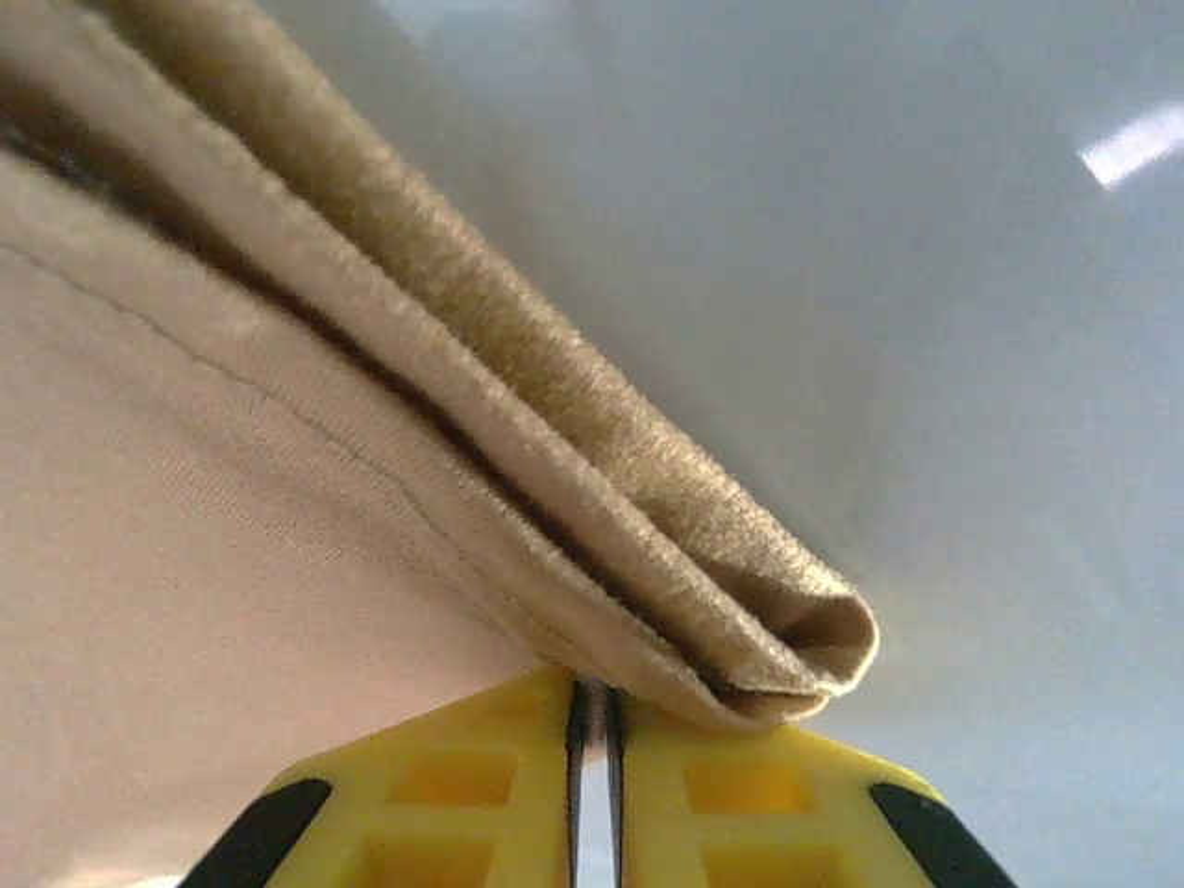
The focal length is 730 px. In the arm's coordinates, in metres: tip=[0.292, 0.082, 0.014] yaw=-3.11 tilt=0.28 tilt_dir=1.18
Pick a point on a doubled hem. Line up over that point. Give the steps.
Doubled hem: pixel (740, 620)
Spot straight below the gripper: (598, 703)
Offset right in the image ≈ 0.015 m
Offset up in the image ≈ 0.027 m
Image right, in the arm's axes = (cos(yaw), sin(yaw)) = (cos(-3.11), sin(-3.11)) = (-1.000, -0.032)
Image up, in the arm's axes = (-sin(yaw), cos(yaw)) = (0.032, -1.000)
Move = offset right · image right + offset up · image up = 0.015 · (-1.000, -0.032) + 0.027 · (0.032, -1.000) = (-0.014, -0.027) m
Goal = tip + move = (0.292, 0.082) + (-0.014, -0.027) = (0.278, 0.055) m
Distance to move = √((-0.014)² + (-0.027)²) = 0.030 m
Lined up before the move (within 0.02 m)? 0.030 ≥ 0.02, so no
